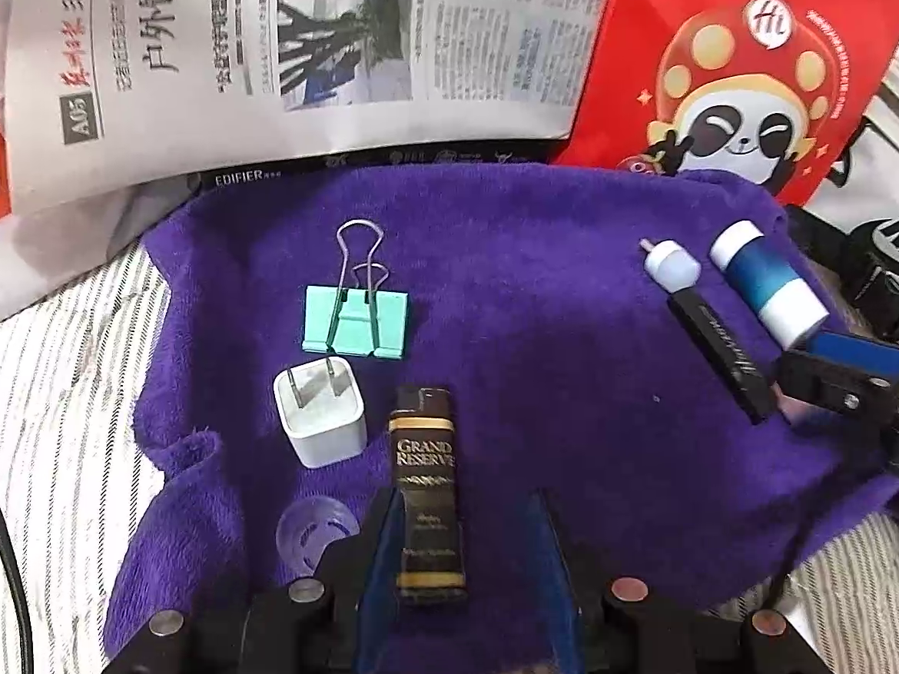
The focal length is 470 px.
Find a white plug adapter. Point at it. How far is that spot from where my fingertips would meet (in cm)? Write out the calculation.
Where the fingertips would meet: pixel (464, 504), depth ~ 13.1 cm
White plug adapter: pixel (319, 414), depth ~ 14.6 cm
Ahead = object depth - fingertip depth = 14.6 - 13.1 = 1.5 cm
Right of the fingertips ~ -4.7 cm
Down from the fingertips ~ -2.4 cm
Straight-line distance = sqrt(ahead**2 + right**2 + down**2) = sqrt(1.5**2 + (-4.7)**2 + (-2.4)**2) = 5.5 cm
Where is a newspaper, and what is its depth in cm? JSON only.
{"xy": [321, 1], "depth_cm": 14.4}
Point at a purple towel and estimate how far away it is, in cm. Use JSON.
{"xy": [552, 339], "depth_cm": 20.9}
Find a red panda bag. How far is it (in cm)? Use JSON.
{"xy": [751, 39], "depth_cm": 17.7}
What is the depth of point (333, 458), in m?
0.162
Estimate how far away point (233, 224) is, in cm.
18.8
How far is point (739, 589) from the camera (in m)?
0.153
